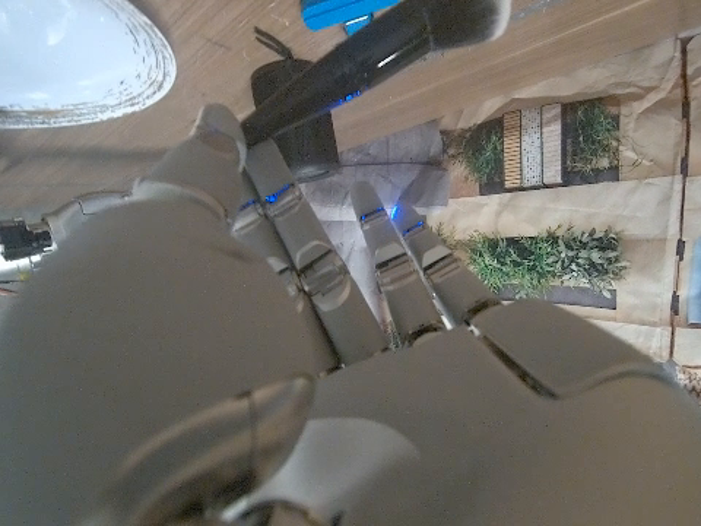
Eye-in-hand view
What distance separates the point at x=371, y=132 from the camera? About 0.641 m from the camera.
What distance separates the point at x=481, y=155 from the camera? The camera is 0.592 m from the point at x=481, y=155.
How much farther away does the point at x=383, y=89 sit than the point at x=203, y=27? It's 0.182 m deeper.
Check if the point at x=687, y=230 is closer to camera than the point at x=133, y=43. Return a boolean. false
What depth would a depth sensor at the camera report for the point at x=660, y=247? The depth is 0.462 m.
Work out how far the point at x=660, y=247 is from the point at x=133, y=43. Roughly 0.667 m.
